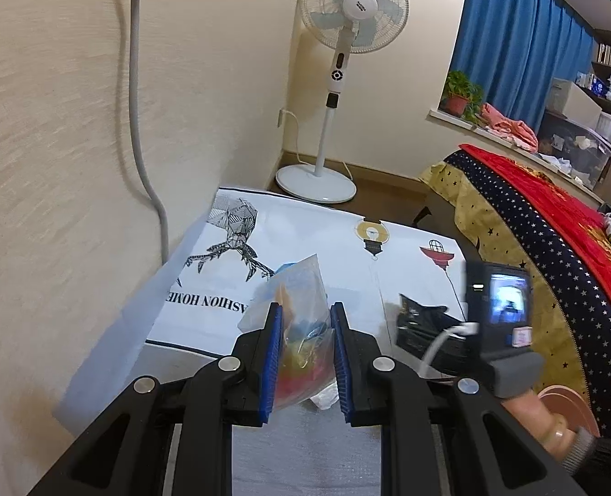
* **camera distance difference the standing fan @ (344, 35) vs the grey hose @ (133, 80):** 715 mm
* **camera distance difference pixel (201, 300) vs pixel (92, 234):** 149 mm
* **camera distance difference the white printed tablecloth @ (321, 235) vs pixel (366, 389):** 393 mm
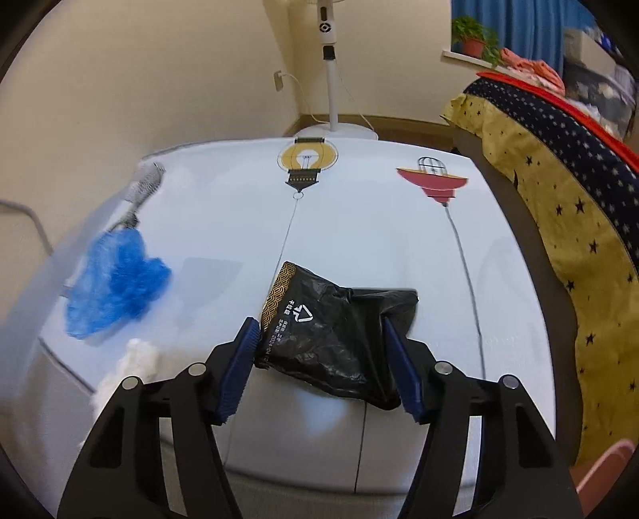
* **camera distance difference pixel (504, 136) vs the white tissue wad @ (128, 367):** 286 mm
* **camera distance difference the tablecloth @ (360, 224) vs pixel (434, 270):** 33 mm
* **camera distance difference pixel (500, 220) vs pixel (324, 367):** 66 mm
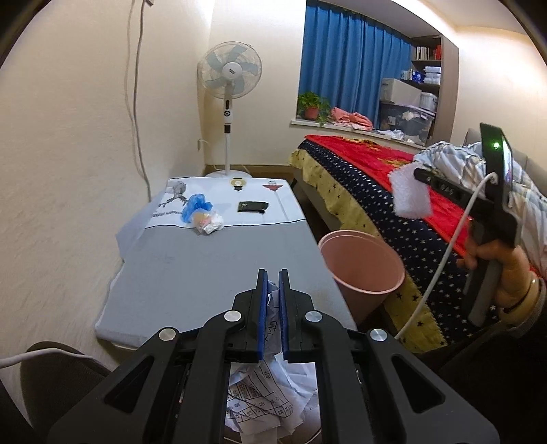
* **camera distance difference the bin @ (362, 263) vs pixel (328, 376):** 573 mm
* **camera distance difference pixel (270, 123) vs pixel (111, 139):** 1336 mm
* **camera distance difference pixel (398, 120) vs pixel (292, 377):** 1905 mm
